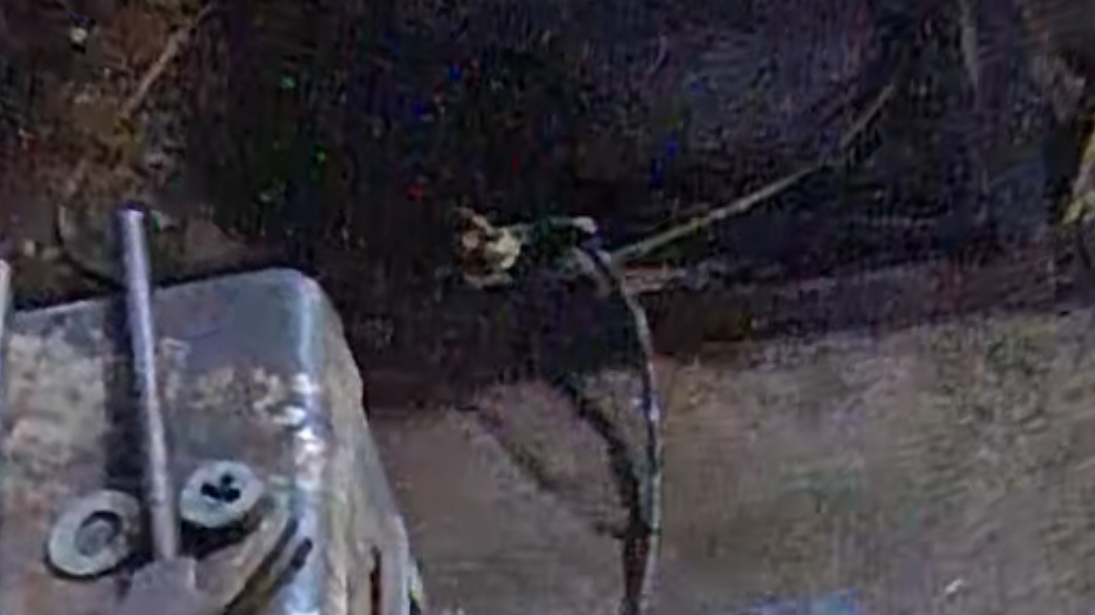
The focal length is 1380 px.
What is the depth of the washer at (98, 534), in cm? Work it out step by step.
Edge pixels: (48, 534), (139, 534)
Actual size ≈ 4.1 cm
Apparent size = 139 - 48 = 91 px
Distance = focal length × actual size / apparent size = 1380 × 4.1 / 91 = 62.2 cm
